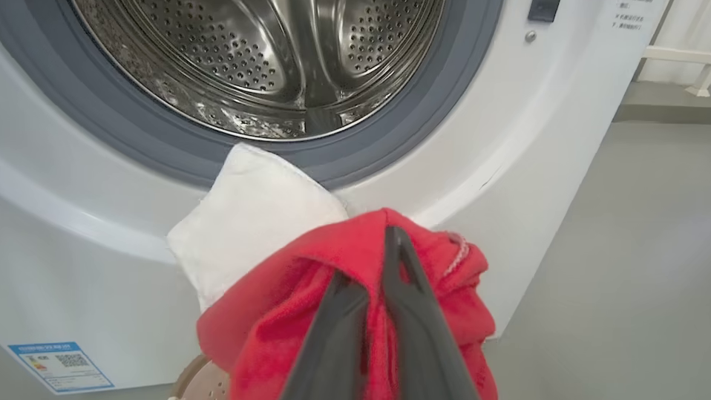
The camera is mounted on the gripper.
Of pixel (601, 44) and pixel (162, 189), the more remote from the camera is pixel (162, 189).
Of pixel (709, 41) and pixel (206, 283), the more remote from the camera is pixel (709, 41).
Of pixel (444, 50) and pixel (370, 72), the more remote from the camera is pixel (370, 72).
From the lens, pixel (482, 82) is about twelve inches away.
